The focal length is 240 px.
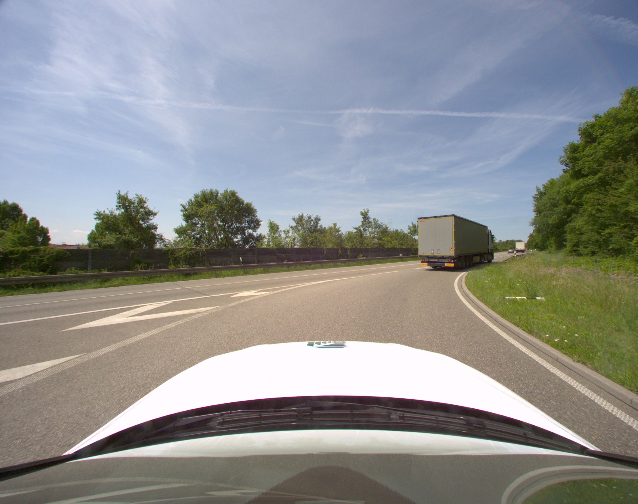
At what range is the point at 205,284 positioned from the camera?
42.0 feet

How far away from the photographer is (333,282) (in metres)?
11.7

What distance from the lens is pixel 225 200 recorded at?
2761 centimetres

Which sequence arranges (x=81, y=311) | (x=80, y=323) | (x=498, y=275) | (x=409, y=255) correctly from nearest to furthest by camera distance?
(x=80, y=323), (x=81, y=311), (x=498, y=275), (x=409, y=255)

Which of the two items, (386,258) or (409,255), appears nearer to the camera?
(386,258)

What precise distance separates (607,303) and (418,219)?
1269cm

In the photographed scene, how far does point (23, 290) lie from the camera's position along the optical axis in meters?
10.9

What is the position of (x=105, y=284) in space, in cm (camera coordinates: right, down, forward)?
(-1150, 177, 1258)

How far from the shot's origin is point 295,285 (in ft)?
35.8

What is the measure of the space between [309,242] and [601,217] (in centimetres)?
2401

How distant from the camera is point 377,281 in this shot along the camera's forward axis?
466 inches

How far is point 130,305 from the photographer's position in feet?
24.4

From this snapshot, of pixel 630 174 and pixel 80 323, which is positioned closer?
pixel 80 323

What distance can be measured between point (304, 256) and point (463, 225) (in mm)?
13915

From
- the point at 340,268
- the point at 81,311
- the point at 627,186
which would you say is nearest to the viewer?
the point at 81,311

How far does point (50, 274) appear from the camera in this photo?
1215 centimetres

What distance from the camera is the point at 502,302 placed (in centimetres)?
658

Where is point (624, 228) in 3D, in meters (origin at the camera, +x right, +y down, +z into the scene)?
(17.33, -1.23, 13.73)

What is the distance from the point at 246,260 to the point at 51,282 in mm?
10590

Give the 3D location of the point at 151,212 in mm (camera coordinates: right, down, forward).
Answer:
(-17554, -3902, 24426)

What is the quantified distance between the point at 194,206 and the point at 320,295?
85.9ft

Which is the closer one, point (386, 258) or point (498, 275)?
point (498, 275)

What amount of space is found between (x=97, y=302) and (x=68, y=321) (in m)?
2.83
